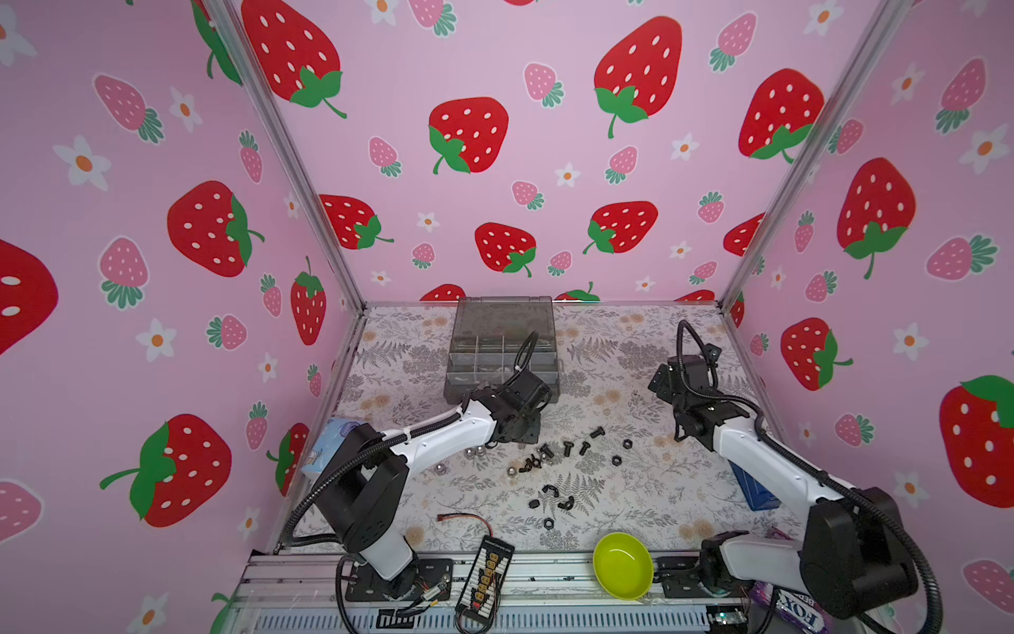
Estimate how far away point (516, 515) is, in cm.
83.5
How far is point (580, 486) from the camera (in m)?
0.870
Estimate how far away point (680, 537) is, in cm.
80.6
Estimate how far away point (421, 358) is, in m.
1.097
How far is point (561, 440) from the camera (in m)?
0.941
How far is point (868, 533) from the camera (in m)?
0.456
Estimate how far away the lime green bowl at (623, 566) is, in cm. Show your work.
Edges: (592, 566), (654, 566)
Physical size ≈ 11.7 cm
Size in pixels = 654 - 592 = 62 px
Focal length ≈ 390 px
Depth = focal length × physical size / size in pixels = 390 × 11.7 / 62 = 73.6 cm
